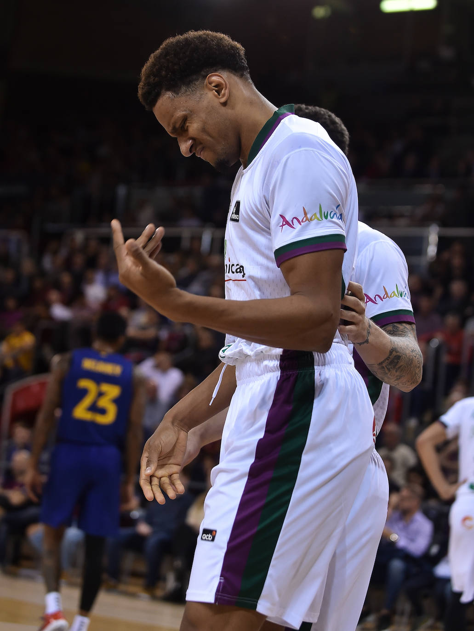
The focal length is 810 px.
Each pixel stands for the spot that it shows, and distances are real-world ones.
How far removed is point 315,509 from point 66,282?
43.6 feet

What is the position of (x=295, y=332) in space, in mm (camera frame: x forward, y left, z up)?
(2027, -146, -43)

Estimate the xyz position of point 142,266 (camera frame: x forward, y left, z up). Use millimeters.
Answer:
(1923, 224, 116)

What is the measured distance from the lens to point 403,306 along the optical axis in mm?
2789

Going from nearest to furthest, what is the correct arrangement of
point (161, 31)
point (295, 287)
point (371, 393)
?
point (295, 287)
point (371, 393)
point (161, 31)

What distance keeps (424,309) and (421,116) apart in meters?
10.9

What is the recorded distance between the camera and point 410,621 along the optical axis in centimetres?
792

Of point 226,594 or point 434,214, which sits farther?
point 434,214

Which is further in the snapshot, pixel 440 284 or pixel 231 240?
pixel 440 284

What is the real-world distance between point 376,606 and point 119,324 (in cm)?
431

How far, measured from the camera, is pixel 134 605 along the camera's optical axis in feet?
26.0

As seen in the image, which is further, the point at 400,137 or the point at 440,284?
the point at 400,137

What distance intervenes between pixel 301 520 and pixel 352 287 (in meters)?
0.65

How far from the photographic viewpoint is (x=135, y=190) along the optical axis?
18.7m

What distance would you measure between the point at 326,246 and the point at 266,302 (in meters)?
0.21

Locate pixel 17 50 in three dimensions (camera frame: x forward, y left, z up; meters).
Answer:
(23.28, 6.29, 7.60)

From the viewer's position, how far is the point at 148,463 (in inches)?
98.7

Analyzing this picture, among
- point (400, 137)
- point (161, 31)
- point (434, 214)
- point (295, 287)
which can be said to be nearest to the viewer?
point (295, 287)

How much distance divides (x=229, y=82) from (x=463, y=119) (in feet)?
63.1

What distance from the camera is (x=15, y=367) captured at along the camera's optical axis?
41.7 feet

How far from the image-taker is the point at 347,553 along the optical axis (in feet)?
7.79

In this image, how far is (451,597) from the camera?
5566mm

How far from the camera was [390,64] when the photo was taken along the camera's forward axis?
74.7 ft
